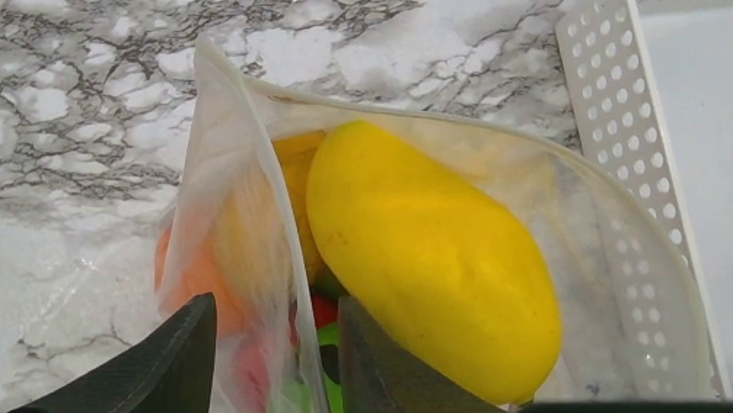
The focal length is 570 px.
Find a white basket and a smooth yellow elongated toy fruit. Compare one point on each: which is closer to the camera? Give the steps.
White basket: at (662, 47), depth ≈ 41.4 cm
Smooth yellow elongated toy fruit: at (440, 264), depth ≈ 19.0 cm
Comparison: 19.0 < 41.4
Closer to the camera: smooth yellow elongated toy fruit
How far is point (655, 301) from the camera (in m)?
0.343
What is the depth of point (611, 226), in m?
0.375
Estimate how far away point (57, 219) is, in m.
0.346
